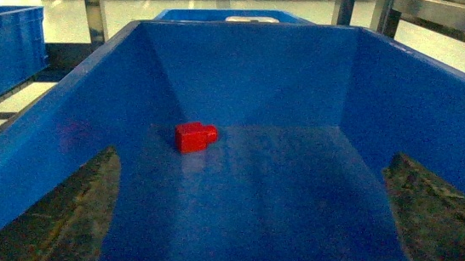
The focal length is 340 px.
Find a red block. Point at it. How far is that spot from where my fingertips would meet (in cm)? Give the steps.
Where the fingertips would meet: pixel (252, 158), depth ≈ 10.1 cm
Red block: pixel (196, 136), depth ≈ 47.7 cm
Ahead = object depth - fingertip depth = 47.7 - 10.1 = 37.6 cm
Right of the fingertips ≈ -4.6 cm
Down from the fingertips ≈ 5.4 cm
Distance = sqrt(ahead^2 + right^2 + down^2) = sqrt(37.6^2 + (-4.6)^2 + 5.4^2) = 38.3 cm
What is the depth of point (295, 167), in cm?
46.0
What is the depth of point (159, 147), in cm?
48.8
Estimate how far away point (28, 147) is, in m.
0.192
